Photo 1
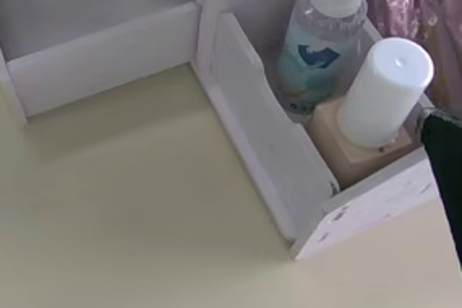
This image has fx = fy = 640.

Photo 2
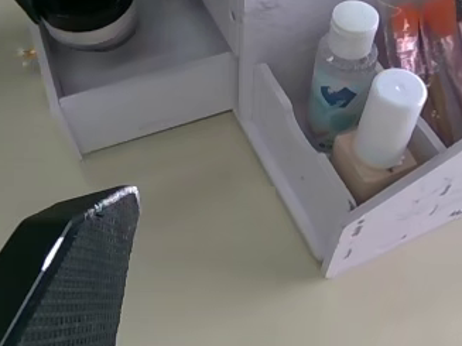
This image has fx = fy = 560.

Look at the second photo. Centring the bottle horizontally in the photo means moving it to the left.
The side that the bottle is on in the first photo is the right.
